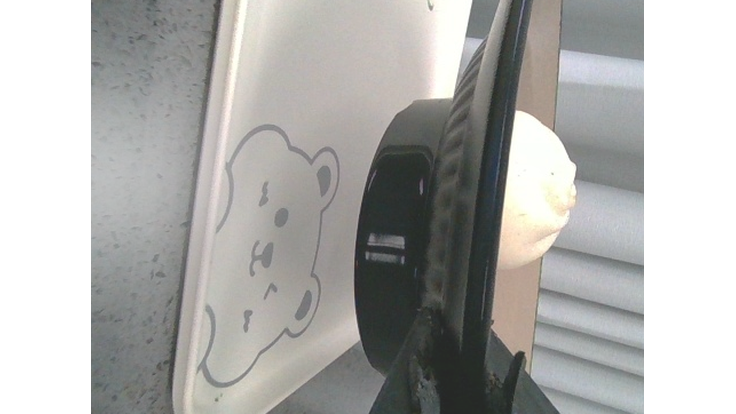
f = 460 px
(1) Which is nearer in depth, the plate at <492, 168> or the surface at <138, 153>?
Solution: The plate at <492, 168>.
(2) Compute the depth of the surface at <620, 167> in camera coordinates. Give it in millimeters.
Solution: 377 mm.
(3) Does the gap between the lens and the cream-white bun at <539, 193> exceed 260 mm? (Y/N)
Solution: N.
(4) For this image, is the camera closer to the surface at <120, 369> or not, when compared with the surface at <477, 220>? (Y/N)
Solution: N.
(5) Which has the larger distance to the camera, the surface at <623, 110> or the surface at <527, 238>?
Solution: The surface at <623, 110>.
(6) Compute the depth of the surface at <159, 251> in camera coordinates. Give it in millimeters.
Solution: 152 mm.
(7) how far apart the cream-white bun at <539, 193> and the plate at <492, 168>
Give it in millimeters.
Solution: 81 mm.
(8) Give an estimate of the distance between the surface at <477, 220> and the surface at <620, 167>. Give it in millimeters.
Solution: 367 mm.
